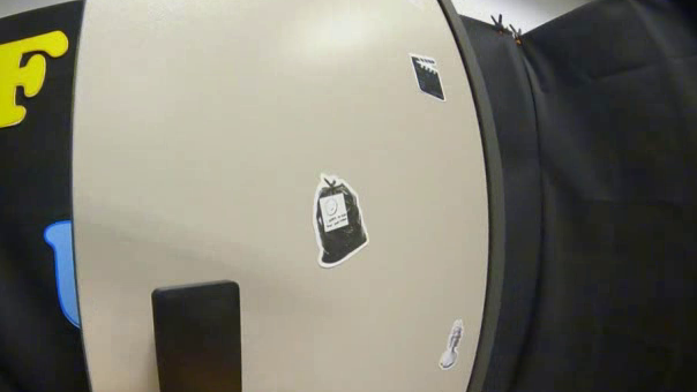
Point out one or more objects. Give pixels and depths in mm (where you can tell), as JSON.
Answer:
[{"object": "dark strip", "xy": [497, 200]}, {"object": "shoe cabinet door", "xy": [262, 165]}, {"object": "black handle", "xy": [195, 371], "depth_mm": 112}]

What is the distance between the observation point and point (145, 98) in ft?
0.48

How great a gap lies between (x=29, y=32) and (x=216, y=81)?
0.90 m

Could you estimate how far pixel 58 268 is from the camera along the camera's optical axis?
58.7 cm

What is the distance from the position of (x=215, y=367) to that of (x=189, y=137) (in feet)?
0.37

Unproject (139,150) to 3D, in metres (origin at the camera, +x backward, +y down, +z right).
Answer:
(-0.140, -0.025, -0.085)

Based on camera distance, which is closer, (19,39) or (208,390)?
(208,390)

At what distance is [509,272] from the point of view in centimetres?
95.8

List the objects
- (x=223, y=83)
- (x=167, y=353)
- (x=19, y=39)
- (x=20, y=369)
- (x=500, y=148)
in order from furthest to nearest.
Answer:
(x=500, y=148), (x=19, y=39), (x=20, y=369), (x=223, y=83), (x=167, y=353)

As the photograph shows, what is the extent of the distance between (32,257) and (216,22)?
74.0 centimetres

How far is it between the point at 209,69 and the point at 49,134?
27.94 inches

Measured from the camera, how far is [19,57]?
1.946ft

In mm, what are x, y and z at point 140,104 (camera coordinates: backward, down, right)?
(-143, -49, -86)

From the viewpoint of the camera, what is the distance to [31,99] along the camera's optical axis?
0.60 m

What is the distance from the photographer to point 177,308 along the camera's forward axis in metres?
0.11

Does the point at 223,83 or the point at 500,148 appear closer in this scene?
the point at 223,83

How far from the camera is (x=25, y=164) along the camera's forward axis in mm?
585

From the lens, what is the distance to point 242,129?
0.576 feet
